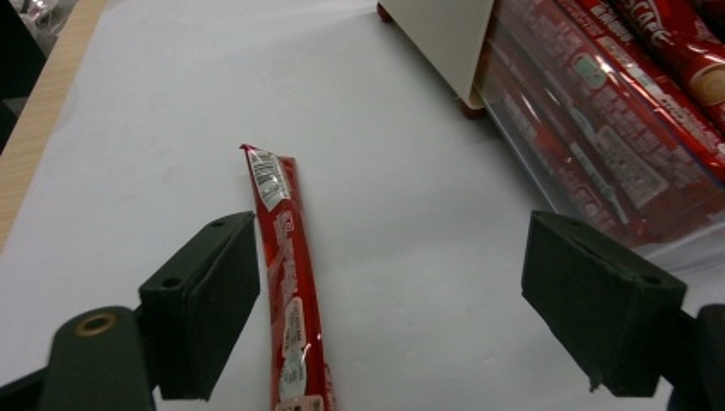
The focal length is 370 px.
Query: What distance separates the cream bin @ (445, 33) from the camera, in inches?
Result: It's about 7.2 inches away.
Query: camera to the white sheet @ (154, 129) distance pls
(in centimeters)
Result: Estimated at 20.5 centimeters.
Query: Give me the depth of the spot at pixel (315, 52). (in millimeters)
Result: 251 millimeters or so.
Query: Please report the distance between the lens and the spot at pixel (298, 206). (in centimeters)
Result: The depth is 15.4 centimeters.
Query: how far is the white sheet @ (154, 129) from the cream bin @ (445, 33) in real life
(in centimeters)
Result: Around 16.3 centimeters, point to point.
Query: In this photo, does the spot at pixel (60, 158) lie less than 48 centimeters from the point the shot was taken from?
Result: Yes.
